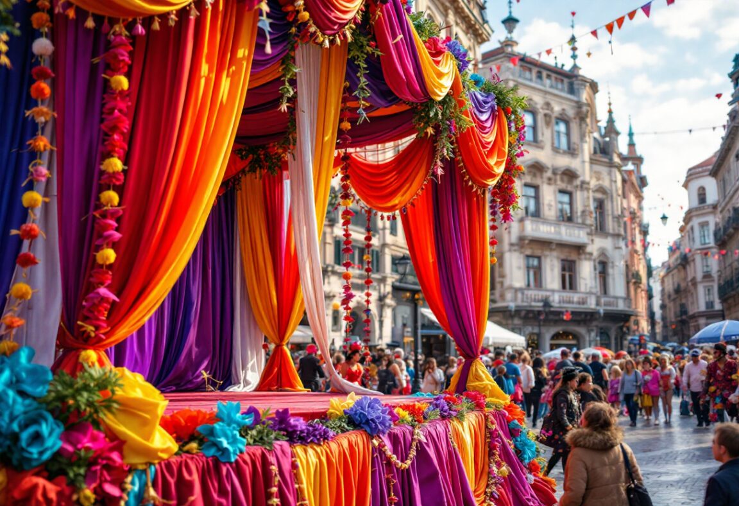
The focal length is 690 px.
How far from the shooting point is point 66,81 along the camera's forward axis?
4094mm

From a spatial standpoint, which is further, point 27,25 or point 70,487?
point 27,25

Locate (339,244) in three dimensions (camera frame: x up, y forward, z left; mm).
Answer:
(354, 28141, 1218)

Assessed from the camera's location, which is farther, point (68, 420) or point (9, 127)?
point (9, 127)

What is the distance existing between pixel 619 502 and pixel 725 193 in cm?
5147

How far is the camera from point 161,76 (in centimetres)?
439

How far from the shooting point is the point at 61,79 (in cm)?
410

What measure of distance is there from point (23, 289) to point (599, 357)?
14.2 m

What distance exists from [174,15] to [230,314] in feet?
17.5

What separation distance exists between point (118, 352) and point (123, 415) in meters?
3.76

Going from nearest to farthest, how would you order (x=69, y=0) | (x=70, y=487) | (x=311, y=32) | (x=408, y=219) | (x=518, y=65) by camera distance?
(x=70, y=487), (x=69, y=0), (x=311, y=32), (x=408, y=219), (x=518, y=65)

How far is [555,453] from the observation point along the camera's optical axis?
855 centimetres

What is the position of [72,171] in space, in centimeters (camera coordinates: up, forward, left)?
(47, 401, 173)

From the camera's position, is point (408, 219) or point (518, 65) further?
point (518, 65)

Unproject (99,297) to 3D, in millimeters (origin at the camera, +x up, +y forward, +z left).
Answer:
(-242, 3746, 1470)

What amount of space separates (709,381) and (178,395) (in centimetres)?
1176

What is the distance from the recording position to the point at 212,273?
898 centimetres

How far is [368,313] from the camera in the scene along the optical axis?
8820 millimetres

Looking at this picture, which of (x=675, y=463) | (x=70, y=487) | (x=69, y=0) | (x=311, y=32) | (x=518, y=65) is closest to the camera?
(x=70, y=487)

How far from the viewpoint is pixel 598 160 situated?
40.7 metres

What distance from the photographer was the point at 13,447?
307cm

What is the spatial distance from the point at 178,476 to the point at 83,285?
118 centimetres

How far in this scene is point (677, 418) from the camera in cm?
1830
